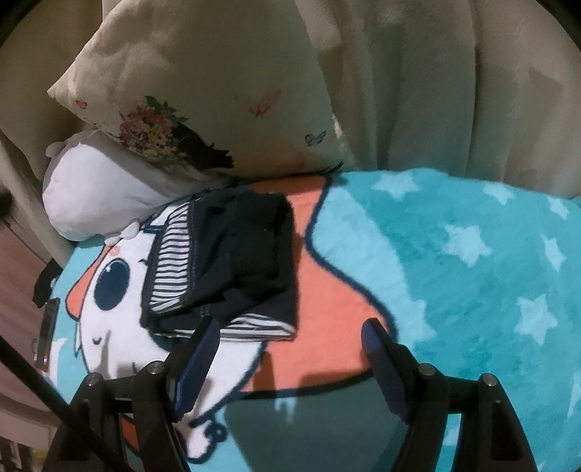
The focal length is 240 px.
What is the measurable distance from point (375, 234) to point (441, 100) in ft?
0.605

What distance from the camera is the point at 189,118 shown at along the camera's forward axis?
20.1 centimetres

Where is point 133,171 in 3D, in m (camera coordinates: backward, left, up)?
(-0.294, 0.236, 0.103)

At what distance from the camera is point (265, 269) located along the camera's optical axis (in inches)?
7.28

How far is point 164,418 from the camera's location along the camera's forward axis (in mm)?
45

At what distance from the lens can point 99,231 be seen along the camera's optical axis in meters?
0.332

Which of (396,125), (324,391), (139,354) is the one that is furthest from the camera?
(396,125)

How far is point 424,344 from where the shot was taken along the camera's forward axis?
15.2cm

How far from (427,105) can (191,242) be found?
299 mm

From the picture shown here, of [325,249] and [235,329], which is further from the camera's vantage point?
[325,249]

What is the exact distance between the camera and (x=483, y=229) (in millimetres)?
196

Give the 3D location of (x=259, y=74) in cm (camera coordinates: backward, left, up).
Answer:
(-16.8, 2.6, 13.9)

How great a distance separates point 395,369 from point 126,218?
409mm

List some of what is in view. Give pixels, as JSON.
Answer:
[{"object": "black phone-like slab", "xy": [49, 330]}]

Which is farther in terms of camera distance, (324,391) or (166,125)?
(166,125)

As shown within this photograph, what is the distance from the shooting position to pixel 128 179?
0.961 feet

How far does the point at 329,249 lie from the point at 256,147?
0.443ft

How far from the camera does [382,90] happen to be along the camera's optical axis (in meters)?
0.216
